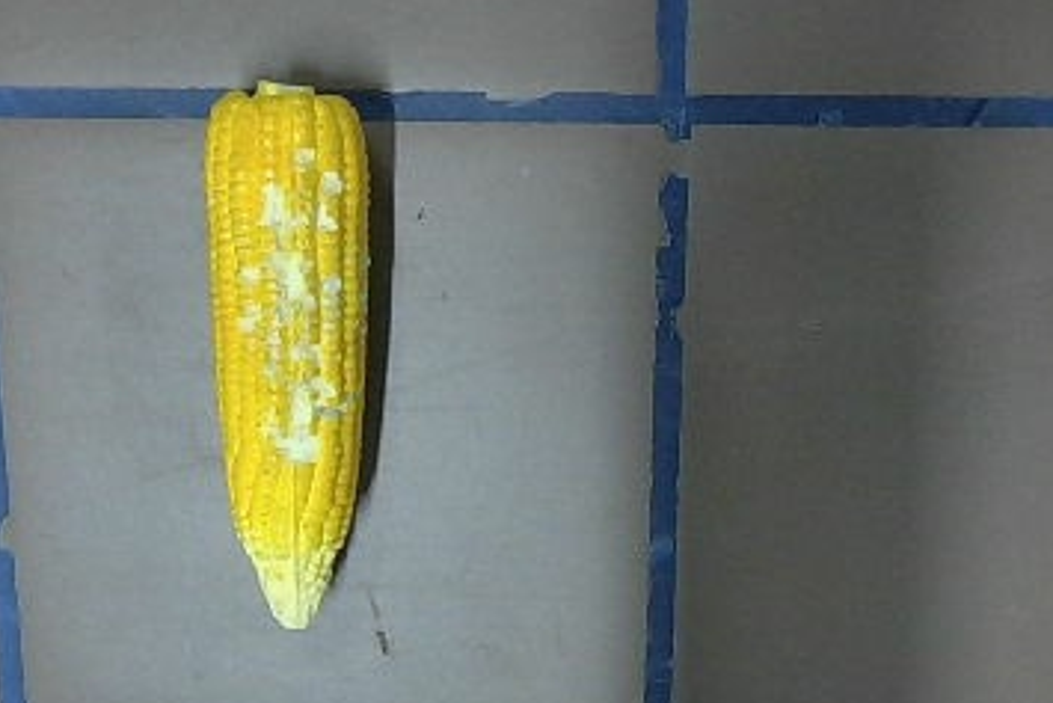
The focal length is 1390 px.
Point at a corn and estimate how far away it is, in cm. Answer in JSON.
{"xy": [286, 167], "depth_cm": 42.2}
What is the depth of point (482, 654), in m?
0.518
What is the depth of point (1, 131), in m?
0.469
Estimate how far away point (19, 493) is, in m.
0.502
